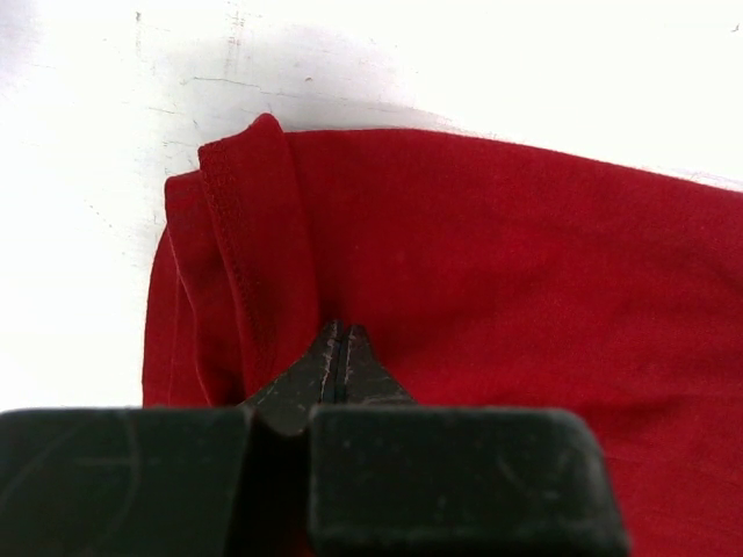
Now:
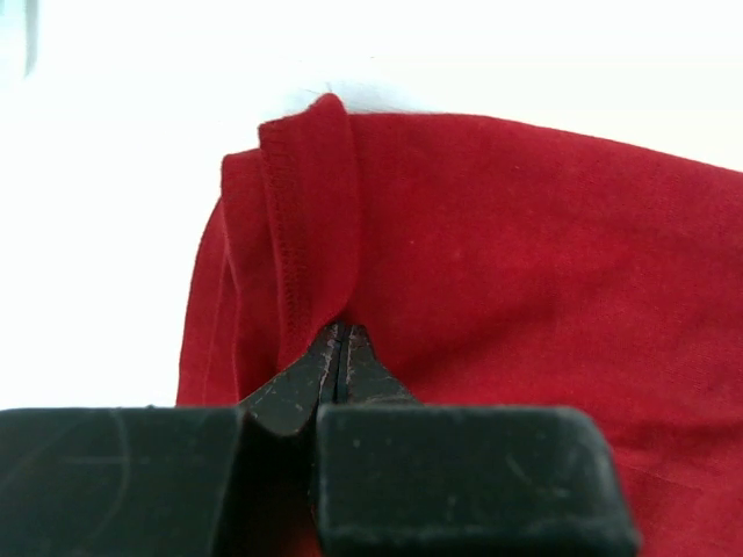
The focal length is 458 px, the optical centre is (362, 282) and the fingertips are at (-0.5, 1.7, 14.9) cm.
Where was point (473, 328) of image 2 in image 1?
[420, 326]
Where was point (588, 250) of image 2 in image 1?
[520, 248]
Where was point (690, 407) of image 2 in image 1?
[623, 388]
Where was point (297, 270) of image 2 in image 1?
[253, 286]
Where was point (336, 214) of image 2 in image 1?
[277, 229]
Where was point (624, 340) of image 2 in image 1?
[559, 330]
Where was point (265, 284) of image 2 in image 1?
[220, 301]
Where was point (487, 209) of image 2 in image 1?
[423, 216]
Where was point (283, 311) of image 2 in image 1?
[244, 326]
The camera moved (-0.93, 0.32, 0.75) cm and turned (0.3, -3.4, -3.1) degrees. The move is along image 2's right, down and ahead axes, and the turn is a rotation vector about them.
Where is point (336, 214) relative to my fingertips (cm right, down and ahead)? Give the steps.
In image 1: (277, 229)
Lens distortion: small
With the camera's turn undone = (277, 229) rotated by (-0.3, 3.4, 3.1) degrees = (308, 228)
Disparity in x = 308 - 336 = -28 px
Pixels from centre = 308 - 362 = -54 px
Depth = (focal length · move right - pixels from centre · move ahead) / disparity = (458 · (-0.93) - (-54) · 0.75) / (-28) = (-425.94 - (-40.5)) / (-28) = -385.44 / (-28) = 13.8 cm
Right of the camera = (x - centre x) · depth / focal length = (336 - 362) · 13.8 / 458 = -0.8 cm
Down from the camera = (y - centre y) · depth / focal length = (214 - 282) · 13.8 / 458 = -2.0 cm
Offset = (right, down, depth) - fingertips = (-0.8, -2.0, 13.8) - (-0.5, 1.7, 14.9) = (-0.3, -3.7, -1.1) cm
If I closed now, would that point be between the fingertips? no
